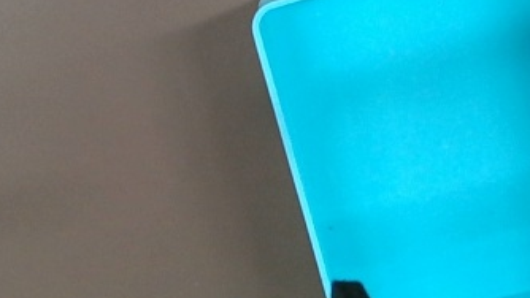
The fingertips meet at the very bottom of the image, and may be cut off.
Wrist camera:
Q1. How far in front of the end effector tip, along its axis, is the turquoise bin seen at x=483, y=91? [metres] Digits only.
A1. 0.301

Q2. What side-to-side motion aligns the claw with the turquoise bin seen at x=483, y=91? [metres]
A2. 0.231 to the right

